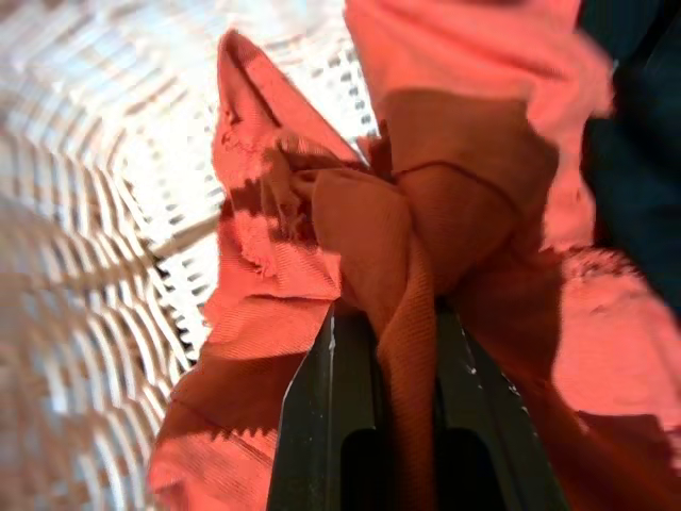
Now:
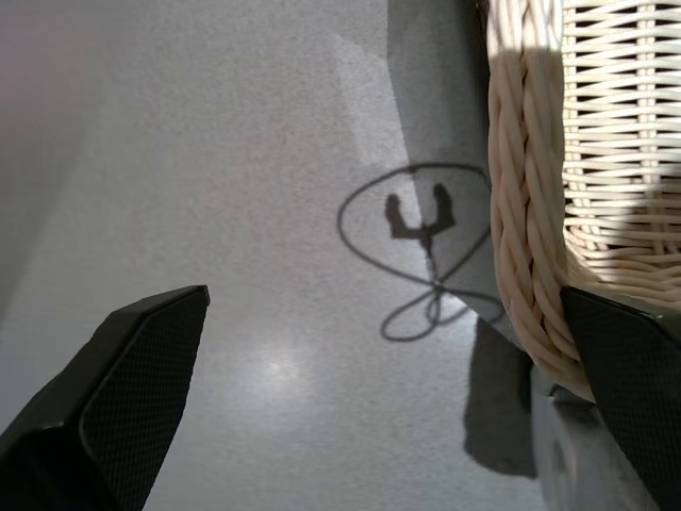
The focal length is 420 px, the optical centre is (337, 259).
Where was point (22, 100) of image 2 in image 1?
out of view
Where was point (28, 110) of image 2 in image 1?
out of view
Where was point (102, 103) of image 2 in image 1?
out of view
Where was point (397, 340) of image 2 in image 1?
out of view
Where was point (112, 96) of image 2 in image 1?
out of view
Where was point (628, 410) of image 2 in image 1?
on the gripper
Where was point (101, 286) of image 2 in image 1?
out of view
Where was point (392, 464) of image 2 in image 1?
out of view
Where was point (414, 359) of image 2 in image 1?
out of view
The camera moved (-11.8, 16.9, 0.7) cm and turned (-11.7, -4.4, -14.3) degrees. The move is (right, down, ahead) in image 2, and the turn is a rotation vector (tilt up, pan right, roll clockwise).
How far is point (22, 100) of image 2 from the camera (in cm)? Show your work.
Match in image 1: out of view, so can't triangulate
Depth ≈ 67.1 cm
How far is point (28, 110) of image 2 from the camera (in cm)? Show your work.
Match in image 1: out of view, so can't triangulate
Depth ≈ 67.0 cm
